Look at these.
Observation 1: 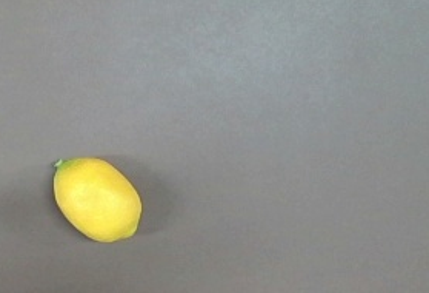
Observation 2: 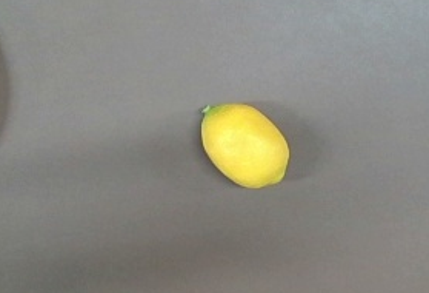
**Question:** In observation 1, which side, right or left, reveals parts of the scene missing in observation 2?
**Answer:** Right

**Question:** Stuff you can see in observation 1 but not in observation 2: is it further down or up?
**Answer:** Up

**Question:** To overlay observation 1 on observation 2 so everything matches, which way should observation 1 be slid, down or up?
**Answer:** Up

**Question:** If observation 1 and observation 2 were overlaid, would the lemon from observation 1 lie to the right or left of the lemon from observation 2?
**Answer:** Left

